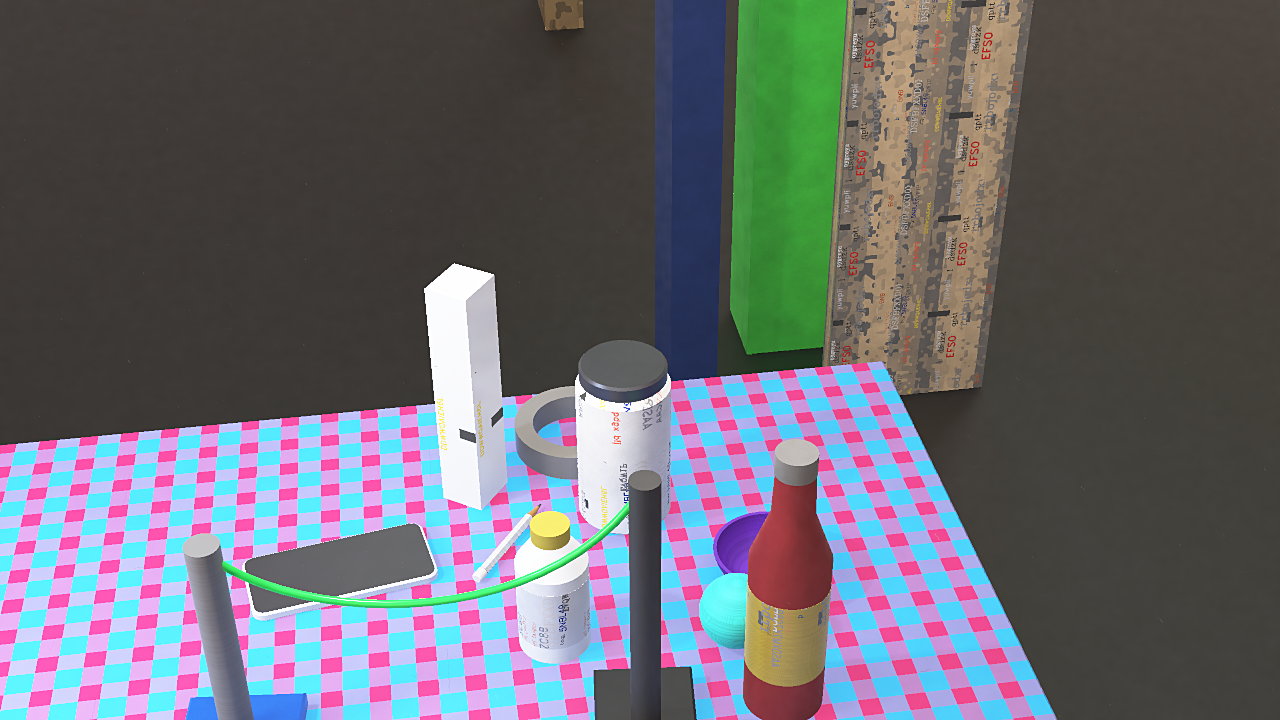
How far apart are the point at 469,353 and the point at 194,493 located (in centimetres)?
30.3

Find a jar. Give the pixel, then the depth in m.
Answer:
(621,427), 1.351 m

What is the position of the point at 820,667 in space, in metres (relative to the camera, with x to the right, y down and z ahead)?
(0.132, 0.224, 1.227)

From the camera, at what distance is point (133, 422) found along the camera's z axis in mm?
2969

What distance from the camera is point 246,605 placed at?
1353mm

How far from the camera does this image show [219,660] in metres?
1.158

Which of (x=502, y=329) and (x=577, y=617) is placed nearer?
(x=577, y=617)

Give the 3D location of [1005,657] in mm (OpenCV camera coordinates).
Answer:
(282, 230, 1300)

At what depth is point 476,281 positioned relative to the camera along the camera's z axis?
1.349 m

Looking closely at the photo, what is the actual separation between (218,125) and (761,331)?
154.1cm

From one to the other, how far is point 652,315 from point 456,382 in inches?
73.84

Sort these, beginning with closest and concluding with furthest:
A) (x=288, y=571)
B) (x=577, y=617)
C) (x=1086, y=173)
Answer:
(x=577, y=617) → (x=288, y=571) → (x=1086, y=173)

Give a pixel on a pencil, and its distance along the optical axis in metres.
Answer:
[504,546], 1.398 metres

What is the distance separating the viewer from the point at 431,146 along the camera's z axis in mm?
3831

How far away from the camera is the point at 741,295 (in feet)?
10.249

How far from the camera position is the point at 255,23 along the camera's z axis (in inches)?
173.70

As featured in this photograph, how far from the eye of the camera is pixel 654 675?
3.902 feet

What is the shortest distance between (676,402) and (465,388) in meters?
0.267

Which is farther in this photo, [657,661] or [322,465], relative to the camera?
[322,465]
